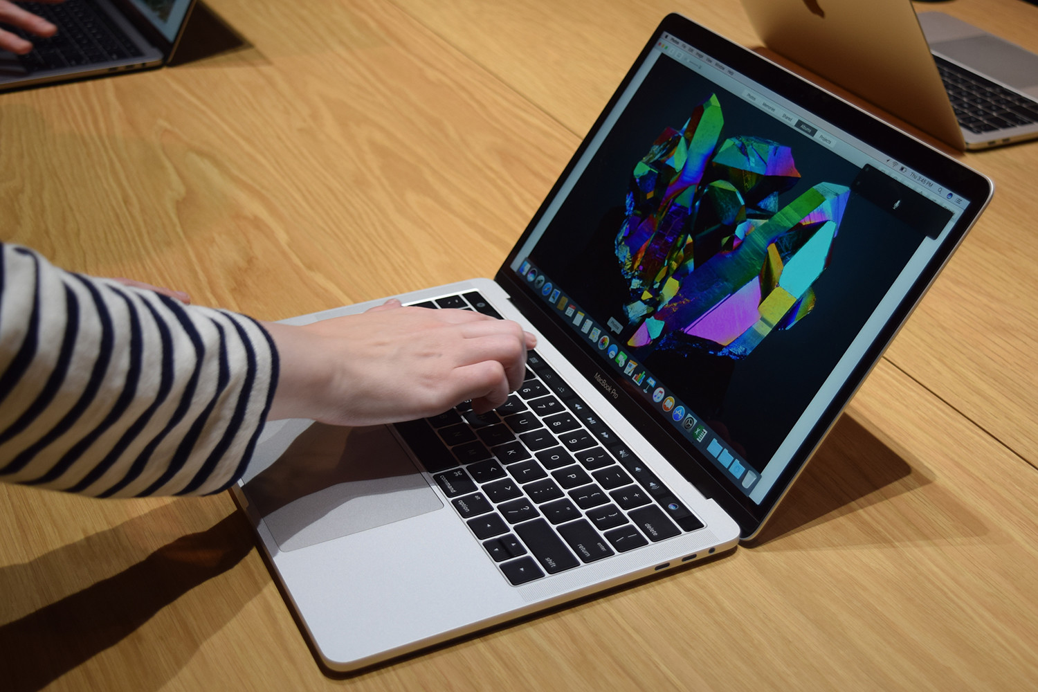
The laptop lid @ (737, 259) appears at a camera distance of 58.1 cm.
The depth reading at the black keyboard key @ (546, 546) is 52.1 cm.
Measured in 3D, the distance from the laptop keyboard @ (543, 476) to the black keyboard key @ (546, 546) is 4.5 cm.
